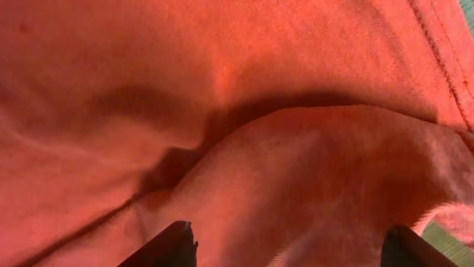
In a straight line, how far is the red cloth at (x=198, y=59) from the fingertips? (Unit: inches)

3.3

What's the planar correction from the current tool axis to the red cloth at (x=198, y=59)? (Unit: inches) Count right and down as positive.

-1.4, -0.9

